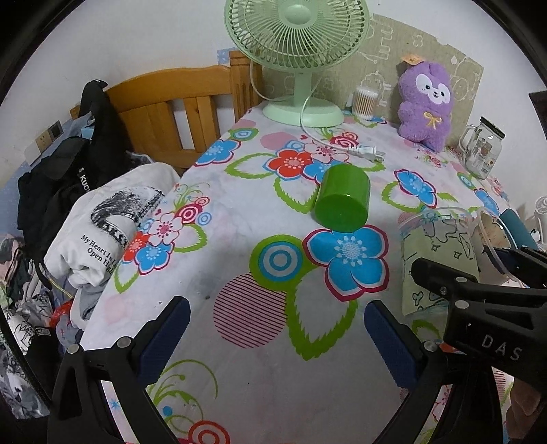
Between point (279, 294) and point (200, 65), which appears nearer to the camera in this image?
point (279, 294)

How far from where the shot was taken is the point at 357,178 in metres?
0.18

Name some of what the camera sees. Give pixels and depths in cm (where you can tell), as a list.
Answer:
- cotton swab tub (366,102): 37.5 cm
- purple plush (424,102): 28.5 cm
- floral tablecloth (239,359): 13.3 cm
- glass jar mug (479,147)
- green fan (297,68): 25.5 cm
- solid green cup (342,198): 17.0 cm

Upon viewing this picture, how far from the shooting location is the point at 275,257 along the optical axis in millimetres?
185

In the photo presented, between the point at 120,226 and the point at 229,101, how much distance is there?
0.43 meters

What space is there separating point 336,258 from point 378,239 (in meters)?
0.06

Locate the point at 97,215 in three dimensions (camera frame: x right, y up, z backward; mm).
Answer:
(-351, 46, -301)

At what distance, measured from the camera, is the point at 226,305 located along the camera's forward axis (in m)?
0.16

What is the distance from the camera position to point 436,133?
1.022 ft

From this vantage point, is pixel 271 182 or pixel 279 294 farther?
pixel 271 182

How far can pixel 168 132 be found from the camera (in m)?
0.58

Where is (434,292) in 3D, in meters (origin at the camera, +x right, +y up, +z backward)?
(0.100, -0.034, -0.102)

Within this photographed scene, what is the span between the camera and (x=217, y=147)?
305 millimetres

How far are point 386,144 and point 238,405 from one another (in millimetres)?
435

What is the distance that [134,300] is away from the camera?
0.15 m

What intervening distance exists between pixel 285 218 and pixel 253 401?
0.553 feet

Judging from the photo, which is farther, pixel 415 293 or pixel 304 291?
pixel 304 291

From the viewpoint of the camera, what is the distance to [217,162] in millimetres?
277
